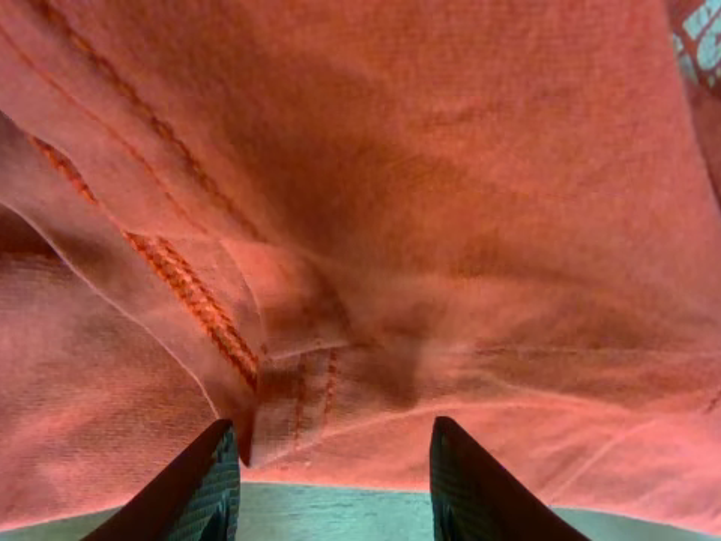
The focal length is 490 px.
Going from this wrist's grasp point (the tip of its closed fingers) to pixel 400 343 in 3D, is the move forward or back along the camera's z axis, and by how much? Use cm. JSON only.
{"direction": "forward", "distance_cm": 2.6}

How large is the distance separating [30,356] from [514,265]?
0.109 m

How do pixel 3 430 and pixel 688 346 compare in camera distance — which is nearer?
pixel 3 430

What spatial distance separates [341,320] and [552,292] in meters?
0.053

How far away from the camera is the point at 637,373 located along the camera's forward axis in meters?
0.147

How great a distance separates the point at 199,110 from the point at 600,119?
0.255 ft

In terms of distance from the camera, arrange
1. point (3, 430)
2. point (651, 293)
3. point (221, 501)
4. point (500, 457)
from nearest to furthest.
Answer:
point (221, 501)
point (3, 430)
point (651, 293)
point (500, 457)

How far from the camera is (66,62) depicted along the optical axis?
0.246 ft

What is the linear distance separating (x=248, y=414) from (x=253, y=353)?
0.053 ft

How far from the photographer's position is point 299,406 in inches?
4.69

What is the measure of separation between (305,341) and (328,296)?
0.013 metres

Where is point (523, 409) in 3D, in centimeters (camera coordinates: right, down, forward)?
(4.8, 4.1, 14.6)

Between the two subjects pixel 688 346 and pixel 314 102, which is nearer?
pixel 314 102

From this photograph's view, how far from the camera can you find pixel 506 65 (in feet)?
0.292

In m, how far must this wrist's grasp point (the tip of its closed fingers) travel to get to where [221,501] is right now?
0.024

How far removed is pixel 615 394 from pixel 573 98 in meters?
0.094

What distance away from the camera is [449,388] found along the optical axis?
12.9 centimetres

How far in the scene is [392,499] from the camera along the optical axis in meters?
0.159

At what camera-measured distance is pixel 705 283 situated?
0.438 feet

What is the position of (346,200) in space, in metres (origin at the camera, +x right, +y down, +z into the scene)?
(-0.003, -0.014, 0.100)

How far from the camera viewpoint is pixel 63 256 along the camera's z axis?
90mm

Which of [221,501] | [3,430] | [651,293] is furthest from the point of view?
[651,293]

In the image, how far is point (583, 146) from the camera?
0.102 meters

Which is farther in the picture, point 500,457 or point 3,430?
point 500,457

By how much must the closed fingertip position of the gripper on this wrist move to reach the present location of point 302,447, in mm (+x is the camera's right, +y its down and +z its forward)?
(-10, 12, 30)

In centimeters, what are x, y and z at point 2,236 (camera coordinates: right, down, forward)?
(-6.8, -0.6, 8.9)

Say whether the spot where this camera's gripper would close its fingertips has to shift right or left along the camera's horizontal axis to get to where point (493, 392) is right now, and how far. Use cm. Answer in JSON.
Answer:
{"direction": "right", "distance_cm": 4.2}
